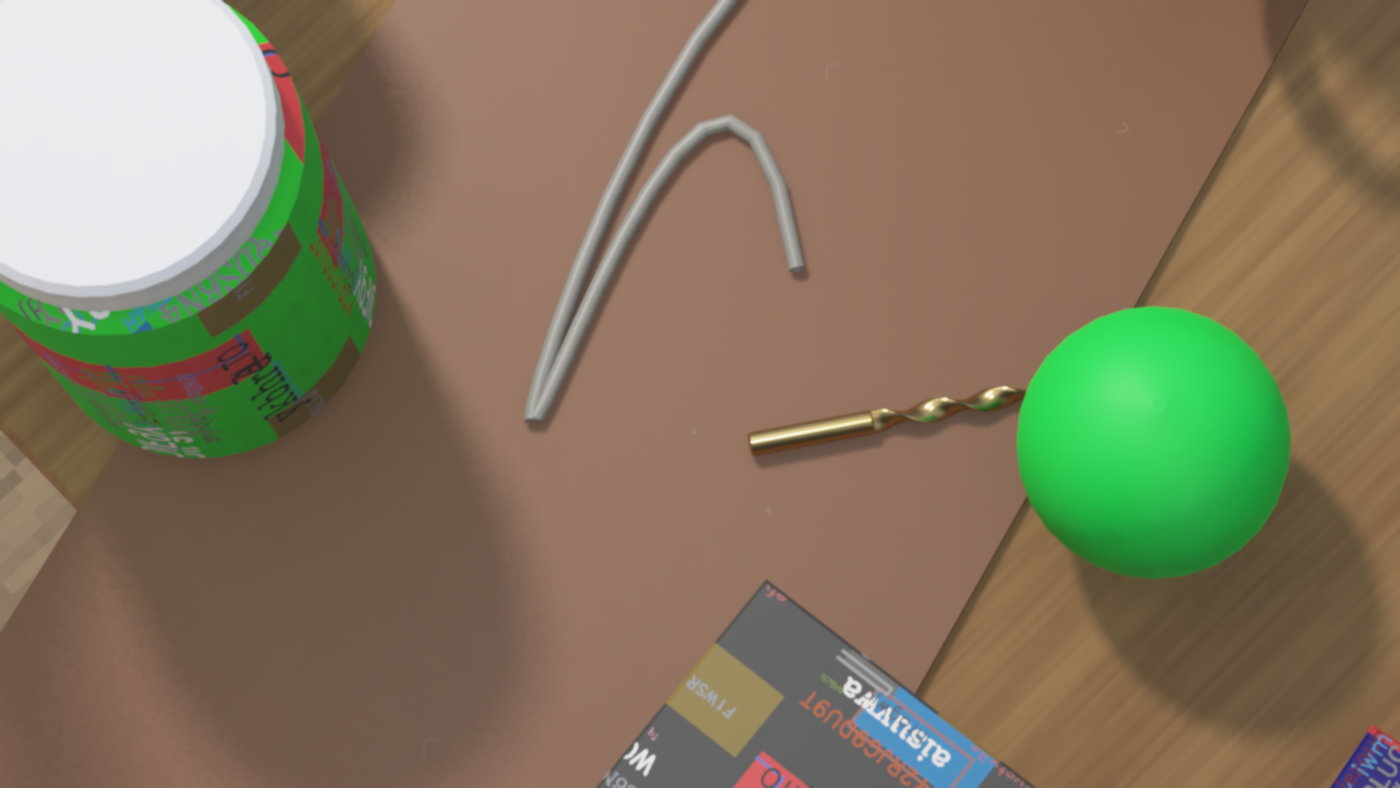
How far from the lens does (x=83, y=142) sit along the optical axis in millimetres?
869

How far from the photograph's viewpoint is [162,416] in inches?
37.14

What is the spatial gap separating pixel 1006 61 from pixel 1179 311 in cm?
10.5

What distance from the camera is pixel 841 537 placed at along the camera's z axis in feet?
3.18

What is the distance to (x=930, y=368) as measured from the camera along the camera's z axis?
98.0 cm

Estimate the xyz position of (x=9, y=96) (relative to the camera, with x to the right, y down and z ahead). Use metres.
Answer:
(-0.158, -0.068, 0.874)

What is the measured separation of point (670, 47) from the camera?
1009 mm

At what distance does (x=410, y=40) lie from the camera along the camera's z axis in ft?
3.33

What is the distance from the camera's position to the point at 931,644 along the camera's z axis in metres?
0.96

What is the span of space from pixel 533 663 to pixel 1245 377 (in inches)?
7.64

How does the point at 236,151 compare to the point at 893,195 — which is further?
the point at 893,195

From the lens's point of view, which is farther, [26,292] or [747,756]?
[26,292]

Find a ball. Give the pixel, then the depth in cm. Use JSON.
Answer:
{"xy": [1153, 442], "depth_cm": 90.2}

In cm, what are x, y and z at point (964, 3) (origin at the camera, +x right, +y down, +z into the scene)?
(7.0, -10.3, 100.7)

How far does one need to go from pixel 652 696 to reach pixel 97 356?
0.17 meters

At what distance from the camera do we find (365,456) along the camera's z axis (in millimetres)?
984

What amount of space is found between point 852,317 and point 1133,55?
10.2cm

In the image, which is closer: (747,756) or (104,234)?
(747,756)
